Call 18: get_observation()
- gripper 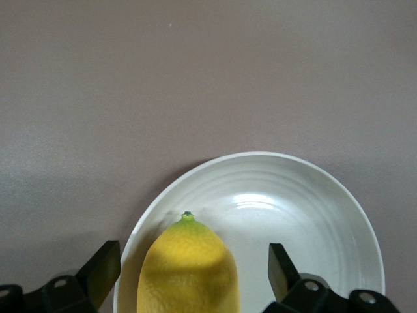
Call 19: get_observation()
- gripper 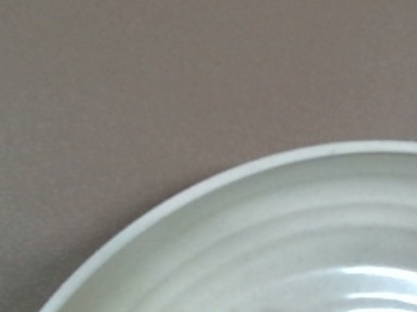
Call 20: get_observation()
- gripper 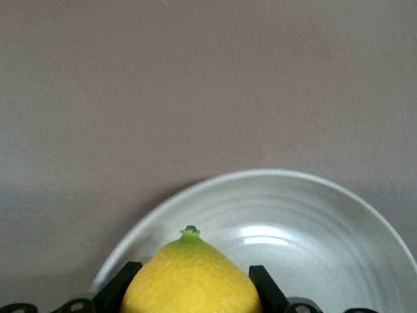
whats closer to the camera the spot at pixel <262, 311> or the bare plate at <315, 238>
The spot at pixel <262, 311>.
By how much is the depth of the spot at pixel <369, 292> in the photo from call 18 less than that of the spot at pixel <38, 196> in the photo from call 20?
6.9 cm.
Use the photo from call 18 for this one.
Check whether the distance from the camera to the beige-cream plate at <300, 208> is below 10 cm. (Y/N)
N.
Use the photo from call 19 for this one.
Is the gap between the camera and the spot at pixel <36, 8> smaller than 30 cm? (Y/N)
Y.
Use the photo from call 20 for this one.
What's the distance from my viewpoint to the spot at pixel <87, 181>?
17.1 cm.
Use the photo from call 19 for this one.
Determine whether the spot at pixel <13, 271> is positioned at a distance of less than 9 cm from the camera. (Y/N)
N.
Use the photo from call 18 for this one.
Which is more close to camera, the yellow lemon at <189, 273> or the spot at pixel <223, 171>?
The yellow lemon at <189, 273>.
